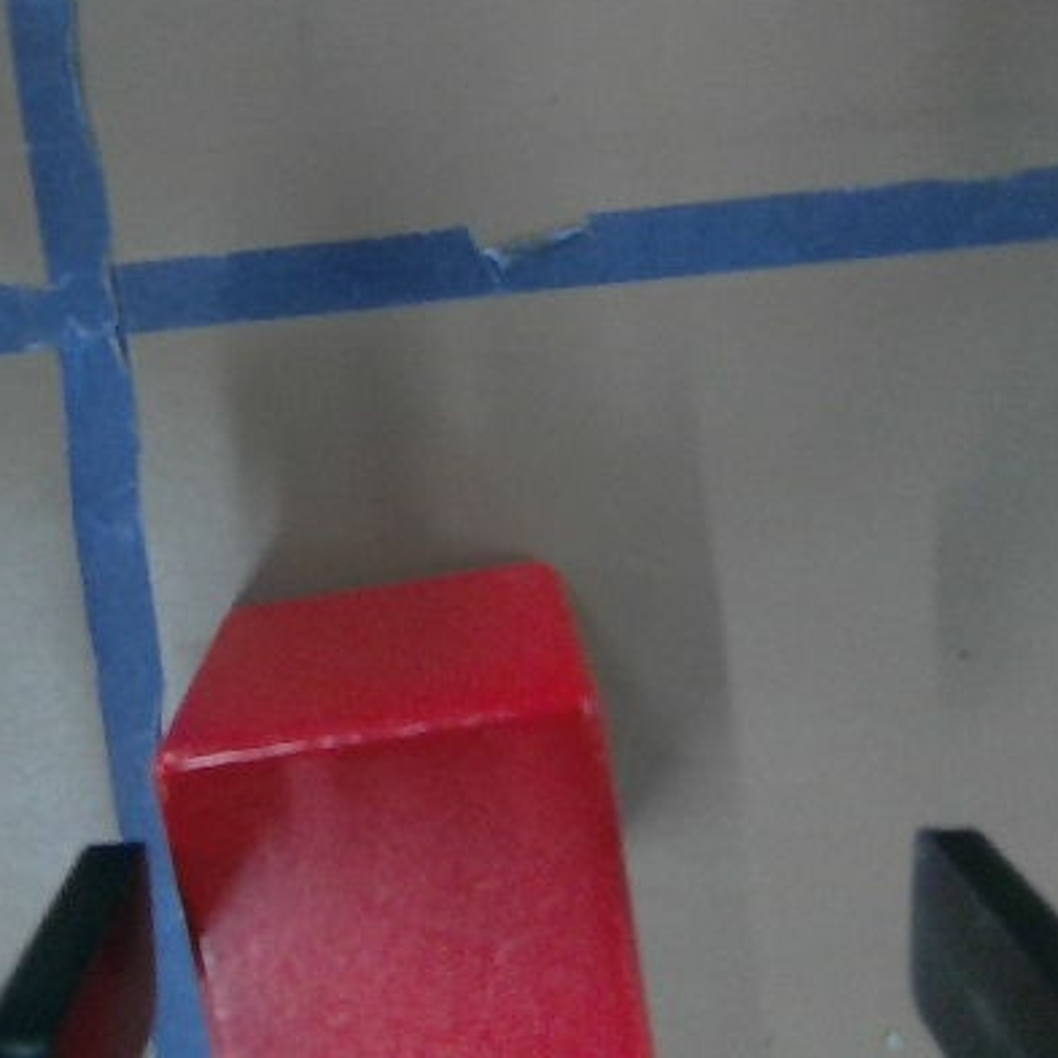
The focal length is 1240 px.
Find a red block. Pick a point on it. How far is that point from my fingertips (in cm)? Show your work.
Where the fingertips would meet: pixel (525, 871), depth ≈ 16.0 cm
Red block: pixel (386, 768), depth ≈ 13.5 cm
Forward = object depth - fingertip depth = 13.5 - 16.0 = -2.5 cm
Right of the fingertips ≈ -1.7 cm
Down from the fingertips ≈ -2.0 cm
Straight-line distance = √(forward² + right² + down²) = √((-2.5)² + (-1.7)² + (-2.0)²) = 3.6 cm
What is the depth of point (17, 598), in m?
0.181
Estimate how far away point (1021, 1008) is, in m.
0.117
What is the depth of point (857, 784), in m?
0.186
